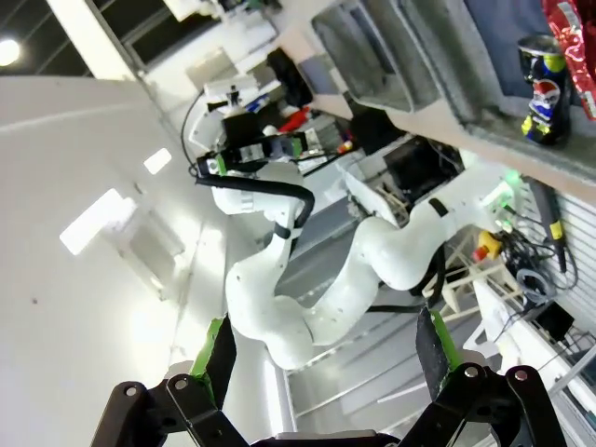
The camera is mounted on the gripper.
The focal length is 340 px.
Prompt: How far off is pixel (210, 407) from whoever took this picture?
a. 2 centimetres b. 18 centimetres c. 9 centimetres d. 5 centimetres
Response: c

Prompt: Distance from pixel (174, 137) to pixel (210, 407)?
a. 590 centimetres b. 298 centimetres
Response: a

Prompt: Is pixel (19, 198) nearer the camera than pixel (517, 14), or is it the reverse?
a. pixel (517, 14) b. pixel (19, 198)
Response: a

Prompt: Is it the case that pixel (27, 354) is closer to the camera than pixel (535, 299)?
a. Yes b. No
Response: b

